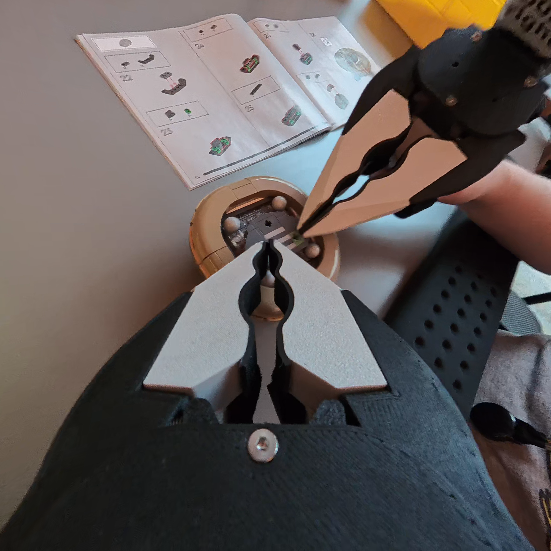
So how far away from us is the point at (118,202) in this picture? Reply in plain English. 0.187 m.
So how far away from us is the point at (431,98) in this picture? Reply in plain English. 0.152 m.
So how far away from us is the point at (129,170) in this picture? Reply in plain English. 0.198 m.
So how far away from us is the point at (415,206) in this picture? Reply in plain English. 0.162 m.
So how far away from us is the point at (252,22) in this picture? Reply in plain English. 0.311 m.
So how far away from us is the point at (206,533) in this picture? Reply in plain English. 0.041 m.
